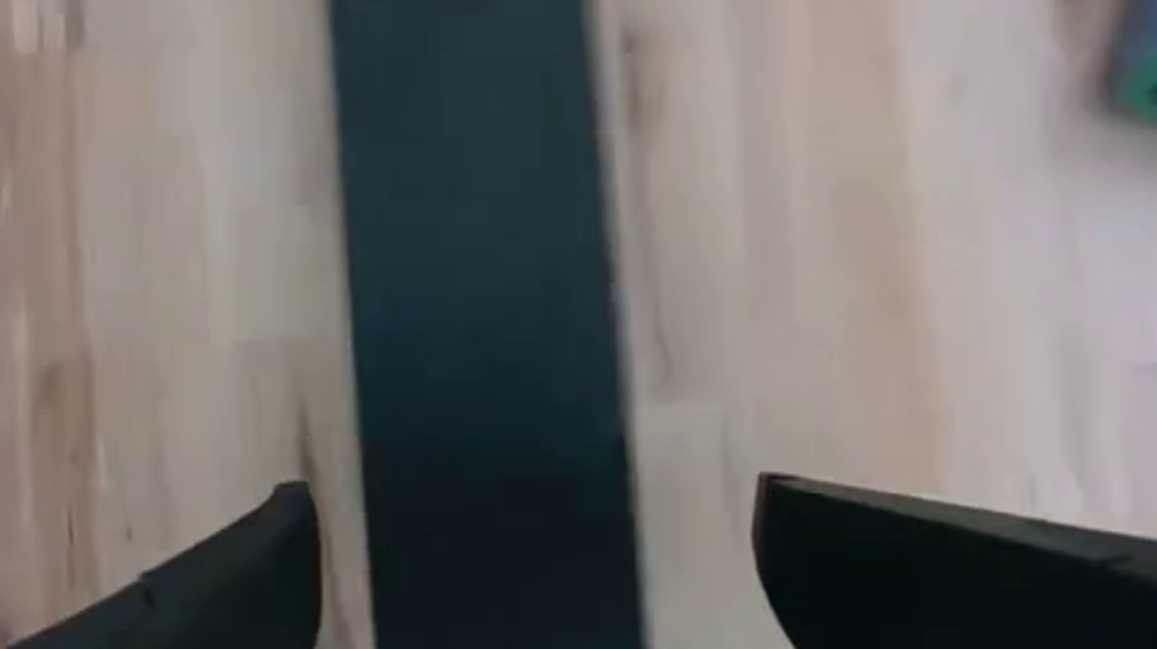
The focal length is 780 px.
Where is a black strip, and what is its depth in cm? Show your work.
Position in the image: (480, 264)
Opposite edges: (357, 379), (617, 357)
Apparent span = √((617 − 357)² + (379 − 357)²) = 261 px
Actual span ≈ 6.5 cm
Distance from the camera = focal length × actual span / apparent span = 780 × 6.5 / 261 = 19.4 cm
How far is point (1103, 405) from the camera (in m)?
0.199
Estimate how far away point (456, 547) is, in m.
0.193
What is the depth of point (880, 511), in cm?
8.5
